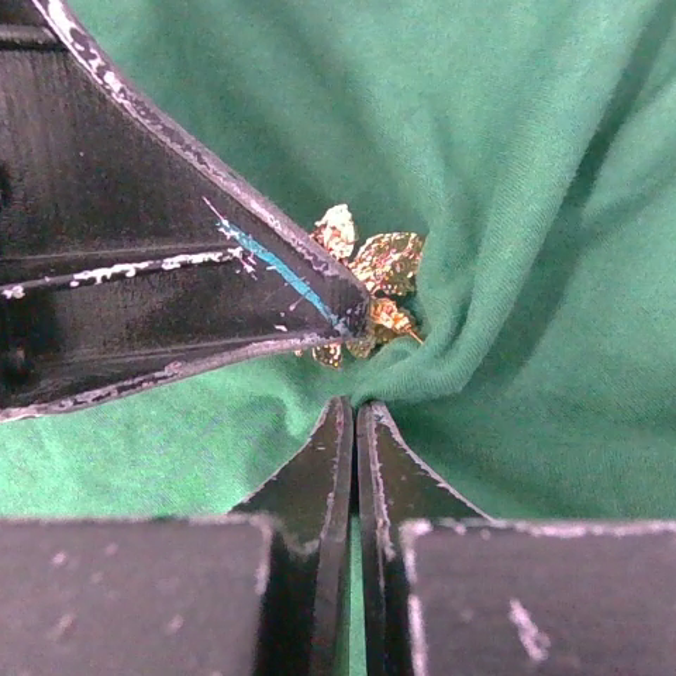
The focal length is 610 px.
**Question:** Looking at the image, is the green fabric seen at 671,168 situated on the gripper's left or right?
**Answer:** Right

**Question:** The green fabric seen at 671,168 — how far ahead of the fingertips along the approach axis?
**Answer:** Approximately 4.5 cm

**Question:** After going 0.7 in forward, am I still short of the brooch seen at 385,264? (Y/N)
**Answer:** Y

